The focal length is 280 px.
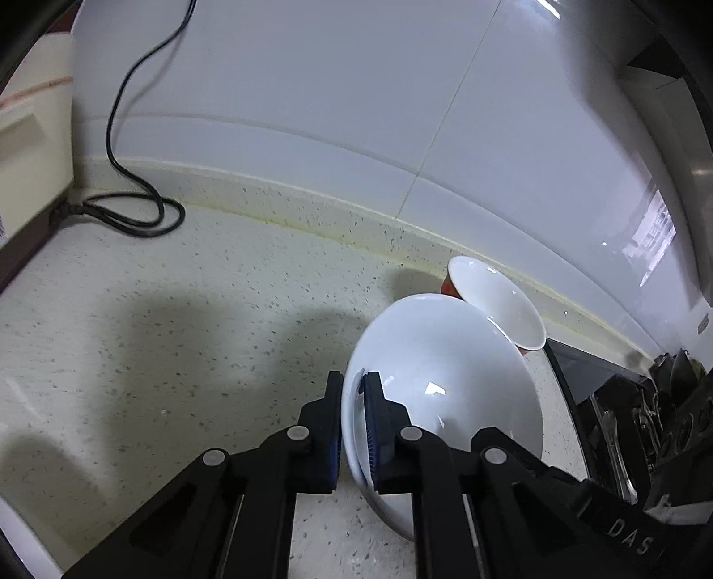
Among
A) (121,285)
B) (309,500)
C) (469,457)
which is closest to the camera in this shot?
(469,457)

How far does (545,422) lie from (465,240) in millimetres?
222

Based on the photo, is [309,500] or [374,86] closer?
[309,500]

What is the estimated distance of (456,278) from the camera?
8.97 inches

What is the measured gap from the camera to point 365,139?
238 mm

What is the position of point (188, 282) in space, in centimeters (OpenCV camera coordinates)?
(-12.3, -0.7, 17.6)

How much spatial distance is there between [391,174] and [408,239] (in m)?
0.07

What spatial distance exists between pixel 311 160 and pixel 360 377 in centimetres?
22.2

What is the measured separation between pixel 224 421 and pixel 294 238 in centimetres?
18.7

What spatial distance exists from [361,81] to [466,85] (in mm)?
101

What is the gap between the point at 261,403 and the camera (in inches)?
5.36

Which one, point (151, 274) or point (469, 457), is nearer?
point (469, 457)

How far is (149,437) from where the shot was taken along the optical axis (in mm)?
94

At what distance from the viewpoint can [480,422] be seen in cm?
13.7

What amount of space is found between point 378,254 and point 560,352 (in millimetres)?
272

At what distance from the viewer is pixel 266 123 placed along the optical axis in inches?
8.72

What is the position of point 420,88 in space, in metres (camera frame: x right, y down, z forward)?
(0.060, -0.188, 0.202)

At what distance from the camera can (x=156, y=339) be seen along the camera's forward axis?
0.14m

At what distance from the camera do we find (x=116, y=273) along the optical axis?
15.2 centimetres

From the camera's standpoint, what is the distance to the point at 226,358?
0.15 metres

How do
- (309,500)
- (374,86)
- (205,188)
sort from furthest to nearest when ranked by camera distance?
(205,188) > (374,86) > (309,500)

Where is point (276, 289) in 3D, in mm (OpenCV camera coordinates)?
(-61, -1, 204)
